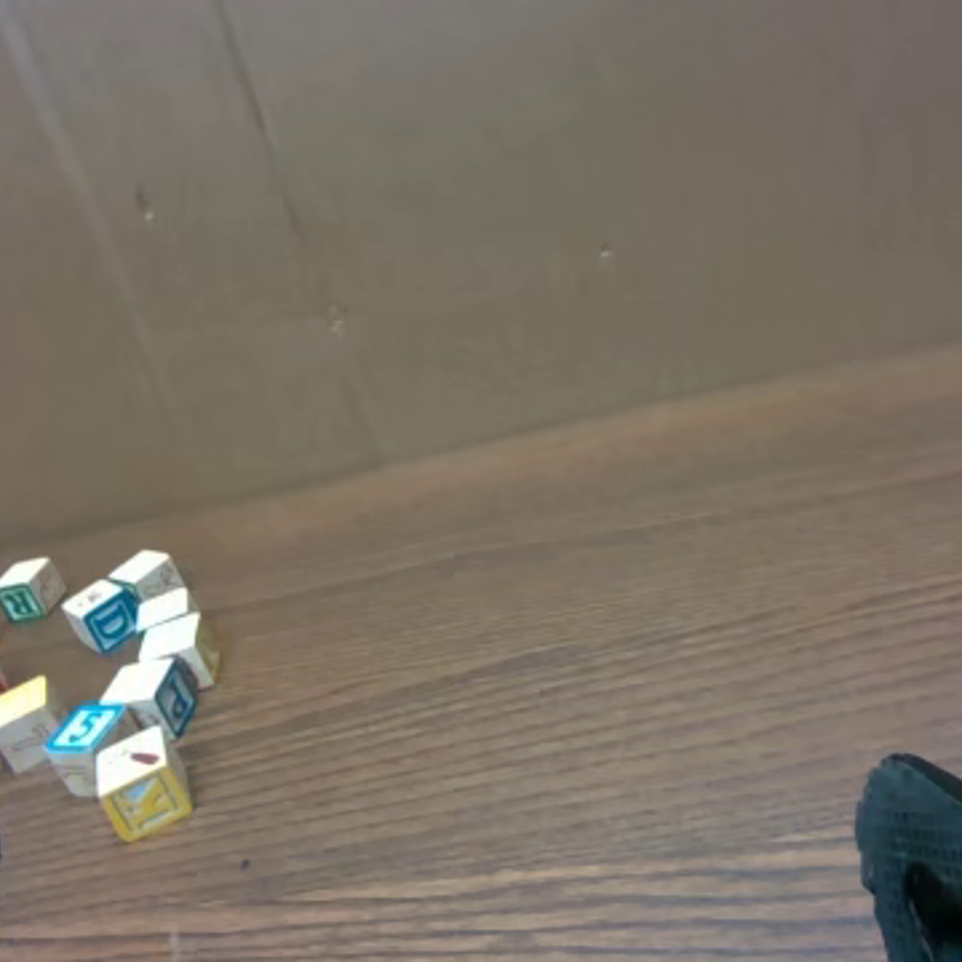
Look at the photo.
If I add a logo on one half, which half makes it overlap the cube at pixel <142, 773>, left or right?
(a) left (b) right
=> (a)
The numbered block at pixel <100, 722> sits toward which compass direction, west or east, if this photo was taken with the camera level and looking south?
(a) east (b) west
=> (a)
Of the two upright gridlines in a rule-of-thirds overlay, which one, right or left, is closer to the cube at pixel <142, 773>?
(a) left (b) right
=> (a)
